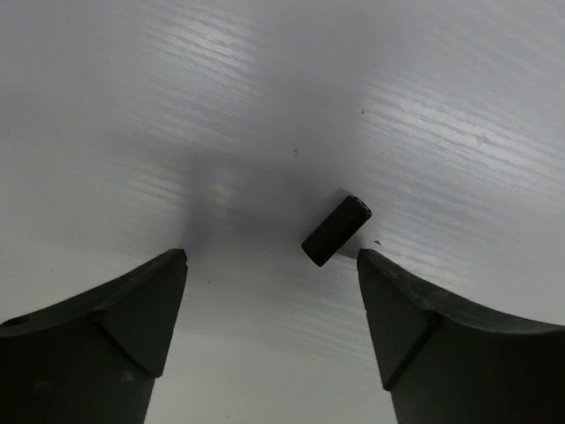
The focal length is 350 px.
Distance of point (41, 143) from camera < 7.8 centimetres?
[A] No
[B] Yes
Answer: [A]
Compute the depth of point (353, 223) in camera coordinates.
[A] 7.1 centimetres
[B] 13.6 centimetres
[C] 49.0 centimetres
[D] 25.8 centimetres
Answer: [B]
Check which of point (398, 72) and point (482, 324) is farther from the camera.
[A] point (482, 324)
[B] point (398, 72)
Answer: [B]
point (74, 313) further from lens than point (518, 126)
[A] No
[B] Yes
Answer: [A]
Is it more than 20 centimetres from the camera to point (160, 309)?
[A] No
[B] Yes
Answer: [A]
If I drew a straight line from point (160, 309) to point (41, 143), how long would it be?
[A] 7.9 centimetres
[B] 12.5 centimetres
Answer: [A]
